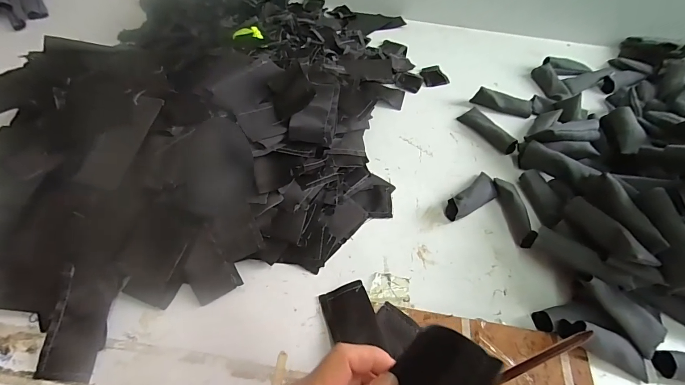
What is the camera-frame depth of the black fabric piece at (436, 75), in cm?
68.5
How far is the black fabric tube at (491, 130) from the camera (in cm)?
58.8
